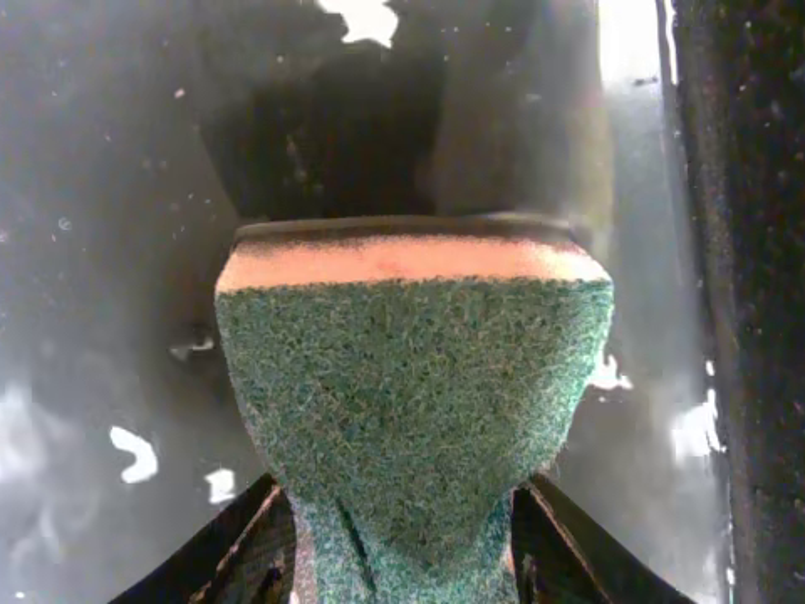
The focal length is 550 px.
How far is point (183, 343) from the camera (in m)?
0.097
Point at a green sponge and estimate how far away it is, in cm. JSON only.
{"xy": [416, 386], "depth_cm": 7.6}
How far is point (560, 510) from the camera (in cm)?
7.7
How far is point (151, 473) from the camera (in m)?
0.105
